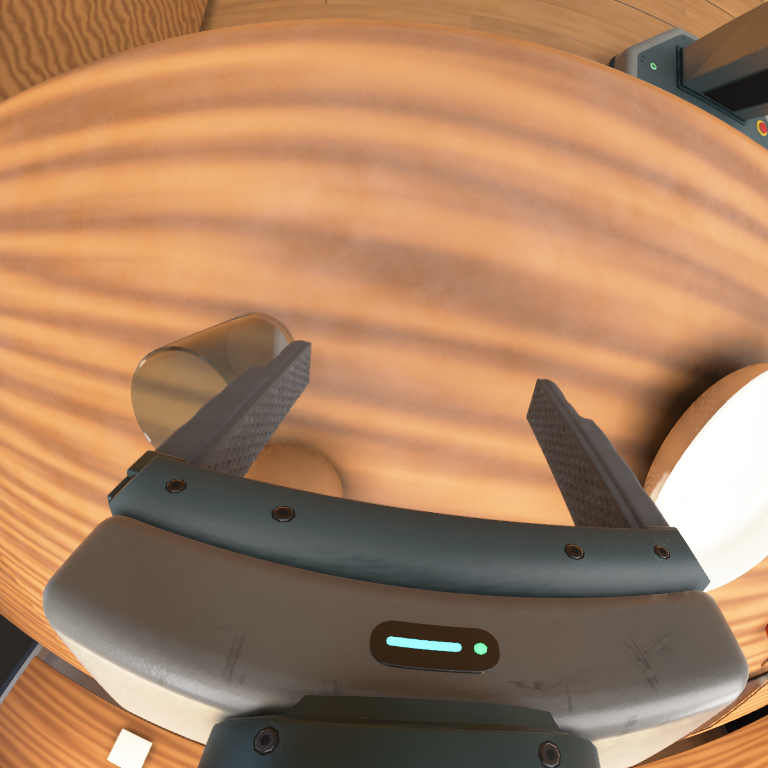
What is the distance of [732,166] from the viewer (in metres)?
0.177

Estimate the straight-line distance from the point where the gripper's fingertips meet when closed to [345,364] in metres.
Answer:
0.074

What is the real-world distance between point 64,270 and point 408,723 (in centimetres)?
38.5

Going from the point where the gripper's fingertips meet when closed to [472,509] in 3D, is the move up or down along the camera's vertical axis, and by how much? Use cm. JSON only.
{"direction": "down", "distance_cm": 10.2}

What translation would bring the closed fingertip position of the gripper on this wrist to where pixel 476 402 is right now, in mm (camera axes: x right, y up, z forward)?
(43, -14, 57)

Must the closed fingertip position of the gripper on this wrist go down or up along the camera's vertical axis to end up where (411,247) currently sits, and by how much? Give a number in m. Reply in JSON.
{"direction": "up", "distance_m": 0.082}

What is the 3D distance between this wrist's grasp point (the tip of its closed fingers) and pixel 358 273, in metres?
0.083

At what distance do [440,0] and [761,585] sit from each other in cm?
154.3

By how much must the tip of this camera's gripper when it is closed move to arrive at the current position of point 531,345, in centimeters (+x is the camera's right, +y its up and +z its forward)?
(7.7, 2.3, 3.9)

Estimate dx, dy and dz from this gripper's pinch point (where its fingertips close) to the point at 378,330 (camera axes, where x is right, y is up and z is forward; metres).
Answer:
(-0.024, 0.033, 0.046)

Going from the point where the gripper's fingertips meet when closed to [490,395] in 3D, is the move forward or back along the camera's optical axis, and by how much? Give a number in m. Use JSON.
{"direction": "forward", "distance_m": 0.055}

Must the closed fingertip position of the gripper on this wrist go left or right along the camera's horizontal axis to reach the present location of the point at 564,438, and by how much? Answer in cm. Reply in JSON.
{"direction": "right", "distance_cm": 5.5}

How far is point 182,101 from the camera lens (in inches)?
7.97

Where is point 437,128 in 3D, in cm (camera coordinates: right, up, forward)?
(3.2, 15.4, 20.2)

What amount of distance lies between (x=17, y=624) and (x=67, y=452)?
1107mm

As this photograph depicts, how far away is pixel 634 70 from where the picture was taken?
59.8 centimetres

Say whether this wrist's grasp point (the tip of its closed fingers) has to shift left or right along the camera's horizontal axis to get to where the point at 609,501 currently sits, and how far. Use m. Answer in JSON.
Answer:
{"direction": "right", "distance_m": 0.051}

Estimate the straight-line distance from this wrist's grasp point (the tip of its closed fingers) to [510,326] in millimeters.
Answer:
79

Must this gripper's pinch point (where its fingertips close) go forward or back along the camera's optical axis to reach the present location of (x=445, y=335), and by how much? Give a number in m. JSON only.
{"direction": "forward", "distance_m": 0.043}

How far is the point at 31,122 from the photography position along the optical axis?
204 millimetres
